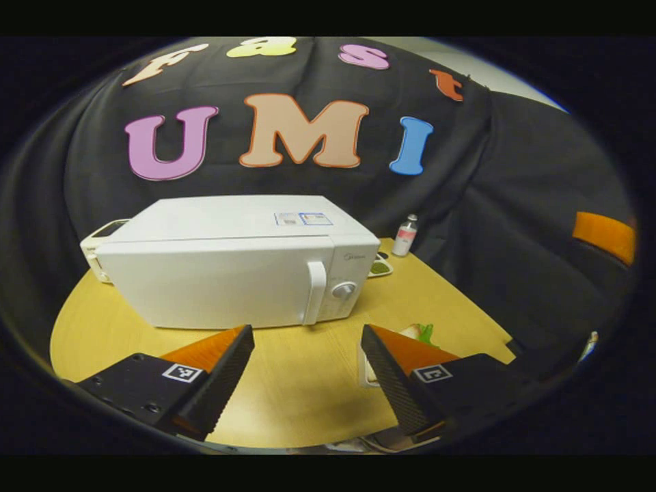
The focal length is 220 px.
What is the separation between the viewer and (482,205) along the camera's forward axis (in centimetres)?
66.4

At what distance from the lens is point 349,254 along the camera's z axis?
0.297 meters

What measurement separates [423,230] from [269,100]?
758 millimetres

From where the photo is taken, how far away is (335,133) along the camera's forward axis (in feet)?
1.777

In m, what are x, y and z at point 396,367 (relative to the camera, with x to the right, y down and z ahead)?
(0.035, 0.067, 0.087)

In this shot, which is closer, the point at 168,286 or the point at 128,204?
the point at 168,286

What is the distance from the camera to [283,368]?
295 mm

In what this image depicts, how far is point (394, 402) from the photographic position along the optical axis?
0.249 feet

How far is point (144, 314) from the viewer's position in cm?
25.4

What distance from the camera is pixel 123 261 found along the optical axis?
190mm

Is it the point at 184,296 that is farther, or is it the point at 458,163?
the point at 458,163

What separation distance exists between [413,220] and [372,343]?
61.6 cm

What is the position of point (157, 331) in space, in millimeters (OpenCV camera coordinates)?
(-323, 187, 292)

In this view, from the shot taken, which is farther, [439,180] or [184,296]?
[439,180]

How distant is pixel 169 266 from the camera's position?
220mm

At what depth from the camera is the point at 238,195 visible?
1.859 ft

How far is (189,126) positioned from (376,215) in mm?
665

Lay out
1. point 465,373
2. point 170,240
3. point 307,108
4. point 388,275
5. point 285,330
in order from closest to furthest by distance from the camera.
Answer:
point 465,373 < point 170,240 < point 285,330 < point 307,108 < point 388,275

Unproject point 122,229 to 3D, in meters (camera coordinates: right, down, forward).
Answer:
(-0.310, -0.032, 0.221)

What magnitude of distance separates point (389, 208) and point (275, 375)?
659mm

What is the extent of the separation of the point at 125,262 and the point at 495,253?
1036mm

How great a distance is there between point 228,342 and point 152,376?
2.28 inches

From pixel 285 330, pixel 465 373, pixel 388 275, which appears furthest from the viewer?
pixel 388 275
